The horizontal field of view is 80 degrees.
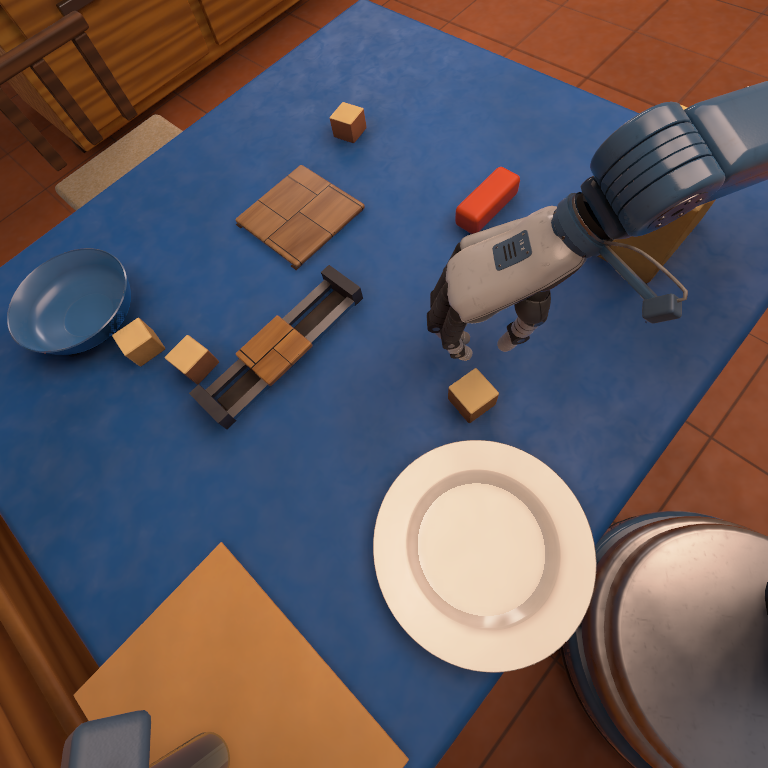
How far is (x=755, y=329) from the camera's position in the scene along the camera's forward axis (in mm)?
1506

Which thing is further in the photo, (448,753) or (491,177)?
(448,753)

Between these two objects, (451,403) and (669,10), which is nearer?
(451,403)

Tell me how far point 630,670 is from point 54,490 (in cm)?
111.4

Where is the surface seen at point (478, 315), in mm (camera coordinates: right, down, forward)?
(104, -75, 501)

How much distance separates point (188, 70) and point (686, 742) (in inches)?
120.51

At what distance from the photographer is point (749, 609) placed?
3.112 ft

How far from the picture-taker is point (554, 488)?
1.991ft

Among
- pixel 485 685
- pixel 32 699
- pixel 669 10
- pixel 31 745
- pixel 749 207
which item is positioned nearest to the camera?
pixel 485 685

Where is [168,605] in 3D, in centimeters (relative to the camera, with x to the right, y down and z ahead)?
(-28.8, 29.6, 61.2)

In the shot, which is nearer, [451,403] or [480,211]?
[451,403]

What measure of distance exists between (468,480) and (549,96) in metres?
0.809

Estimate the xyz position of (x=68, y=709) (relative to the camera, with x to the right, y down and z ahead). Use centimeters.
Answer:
(-48.1, 49.6, 69.7)

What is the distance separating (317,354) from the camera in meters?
0.749

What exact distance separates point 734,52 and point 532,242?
2.495 metres

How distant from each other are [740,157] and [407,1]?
2.807 metres

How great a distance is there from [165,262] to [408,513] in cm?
65.0

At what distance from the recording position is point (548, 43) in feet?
7.201

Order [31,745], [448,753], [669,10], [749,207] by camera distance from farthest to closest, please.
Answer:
[669,10] → [448,753] → [749,207] → [31,745]

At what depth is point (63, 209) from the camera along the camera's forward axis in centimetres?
209.4

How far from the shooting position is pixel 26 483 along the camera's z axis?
712 millimetres

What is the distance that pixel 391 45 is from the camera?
1.055 metres

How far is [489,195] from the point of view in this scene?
787 mm
